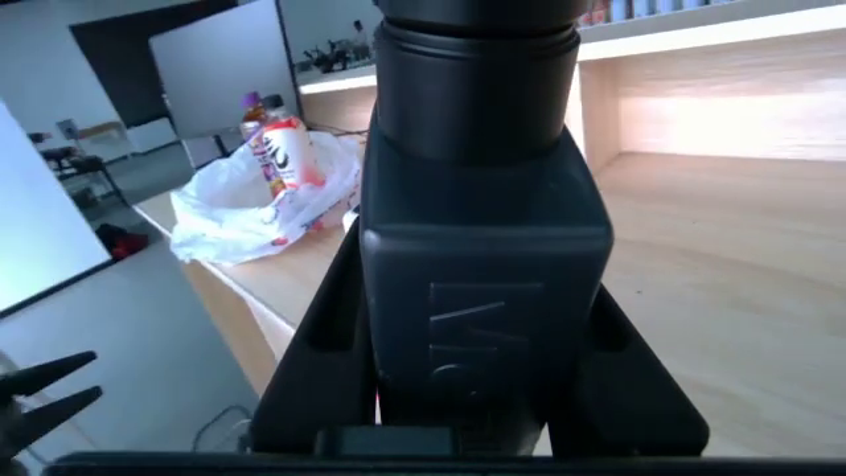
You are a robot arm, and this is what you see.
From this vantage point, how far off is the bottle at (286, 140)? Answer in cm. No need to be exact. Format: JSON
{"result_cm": 60}
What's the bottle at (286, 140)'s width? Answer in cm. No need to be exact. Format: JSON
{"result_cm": 7}
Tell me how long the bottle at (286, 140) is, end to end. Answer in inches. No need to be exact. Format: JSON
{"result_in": 5}
